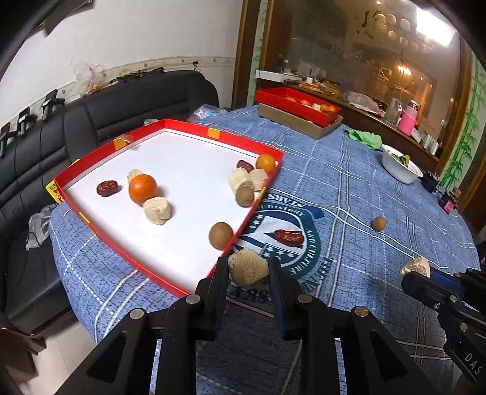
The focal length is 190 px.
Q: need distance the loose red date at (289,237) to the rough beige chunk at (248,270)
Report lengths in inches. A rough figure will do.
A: roughly 3 in
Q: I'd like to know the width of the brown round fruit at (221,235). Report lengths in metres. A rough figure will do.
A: roughly 0.02 m
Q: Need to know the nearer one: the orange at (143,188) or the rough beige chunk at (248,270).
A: the rough beige chunk
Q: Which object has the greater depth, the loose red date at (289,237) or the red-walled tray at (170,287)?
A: the loose red date
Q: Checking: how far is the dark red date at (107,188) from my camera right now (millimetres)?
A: roughly 184 mm
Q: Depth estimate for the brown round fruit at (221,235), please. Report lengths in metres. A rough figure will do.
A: roughly 0.17 m
